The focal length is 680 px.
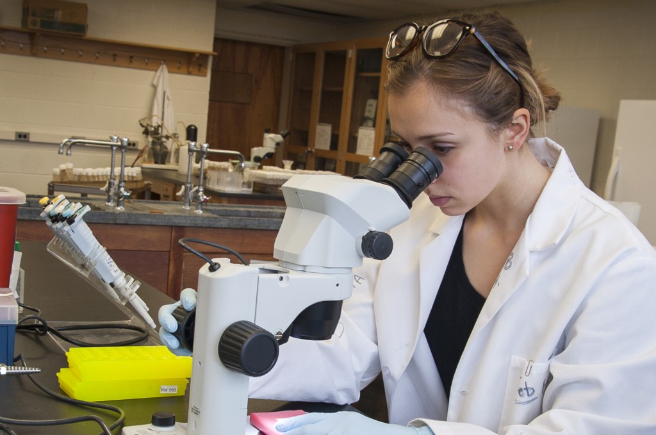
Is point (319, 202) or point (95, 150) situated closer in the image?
point (319, 202)

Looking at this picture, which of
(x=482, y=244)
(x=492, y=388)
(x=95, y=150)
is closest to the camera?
(x=492, y=388)

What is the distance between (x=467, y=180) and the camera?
4.10ft

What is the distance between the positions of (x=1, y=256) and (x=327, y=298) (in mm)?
772

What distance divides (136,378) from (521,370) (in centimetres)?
65

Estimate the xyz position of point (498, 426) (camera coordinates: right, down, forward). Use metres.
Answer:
(0.30, 0.37, 1.21)

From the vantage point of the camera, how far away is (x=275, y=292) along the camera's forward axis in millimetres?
862

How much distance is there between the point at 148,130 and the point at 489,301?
17.0ft

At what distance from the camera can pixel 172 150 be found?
5797mm

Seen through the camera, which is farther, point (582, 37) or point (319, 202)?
point (582, 37)

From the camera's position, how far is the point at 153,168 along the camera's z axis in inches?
211

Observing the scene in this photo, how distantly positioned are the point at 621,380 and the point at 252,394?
2.01 ft

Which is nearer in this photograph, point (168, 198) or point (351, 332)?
point (351, 332)

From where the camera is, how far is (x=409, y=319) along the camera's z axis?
141 cm

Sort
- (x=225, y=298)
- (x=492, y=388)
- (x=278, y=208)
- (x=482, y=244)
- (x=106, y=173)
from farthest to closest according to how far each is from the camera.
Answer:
(x=106, y=173) → (x=278, y=208) → (x=482, y=244) → (x=492, y=388) → (x=225, y=298)

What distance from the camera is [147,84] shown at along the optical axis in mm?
6438

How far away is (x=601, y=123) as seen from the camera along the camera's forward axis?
16.1ft

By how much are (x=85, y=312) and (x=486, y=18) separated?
107 cm

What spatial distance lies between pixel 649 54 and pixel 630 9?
382mm

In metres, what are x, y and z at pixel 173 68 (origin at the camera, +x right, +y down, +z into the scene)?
(-1.48, -1.43, 6.52)

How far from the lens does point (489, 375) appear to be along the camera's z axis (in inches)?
47.5

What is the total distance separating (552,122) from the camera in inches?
68.5

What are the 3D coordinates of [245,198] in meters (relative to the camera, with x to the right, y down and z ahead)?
(-0.52, -0.12, 4.26)
